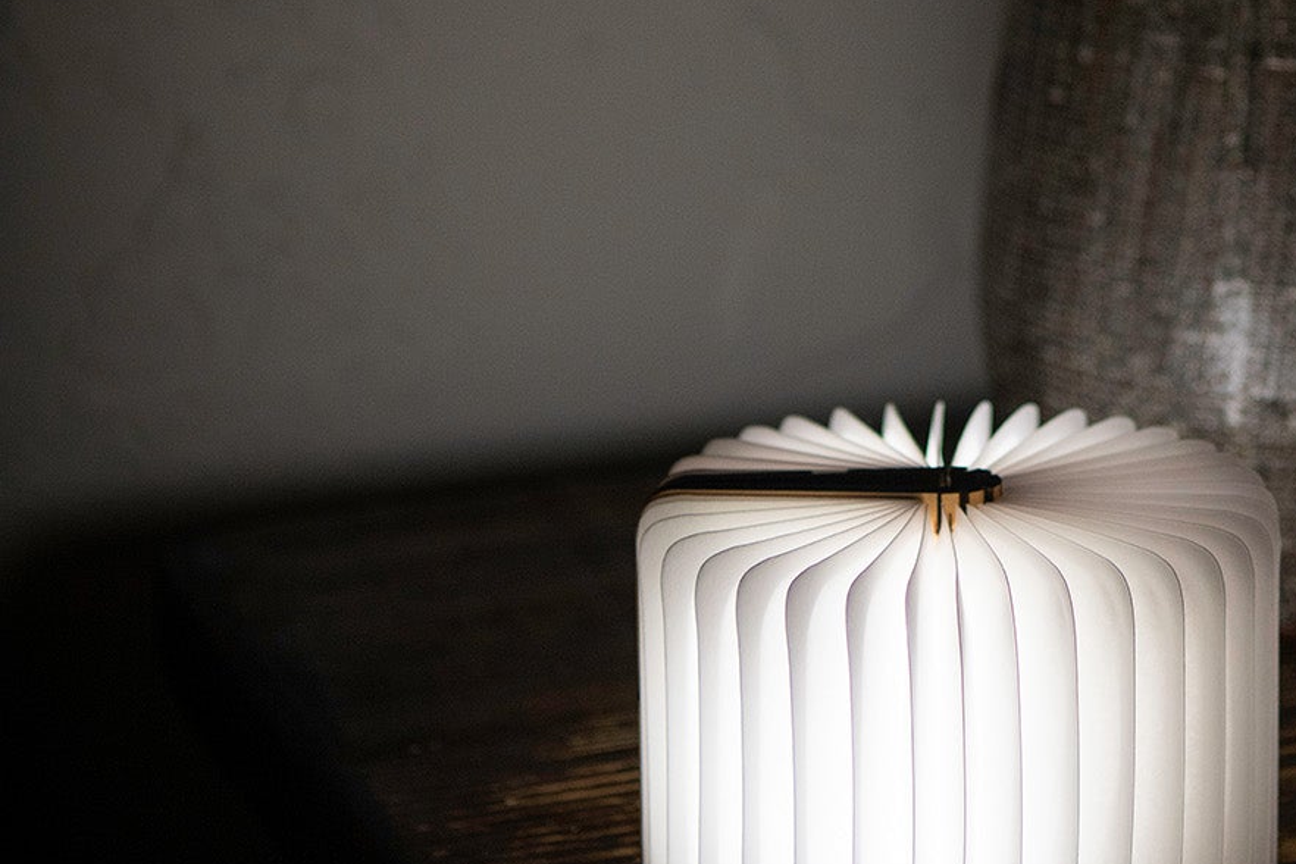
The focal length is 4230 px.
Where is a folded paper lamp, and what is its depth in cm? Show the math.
Location: (957, 704)
Edges: (644, 729), (1276, 686)
Size in pixels = sqrt((1276 - 644)^2 + (729 - 686)^2) = 633 px
Physical size ≈ 16.5 cm
Distance = focal length * physical size / size in pixels = 4230 * 16.5 / 633 = 110.3 cm
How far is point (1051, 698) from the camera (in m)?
1.087
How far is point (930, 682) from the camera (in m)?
1.084
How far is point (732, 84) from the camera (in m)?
1.519
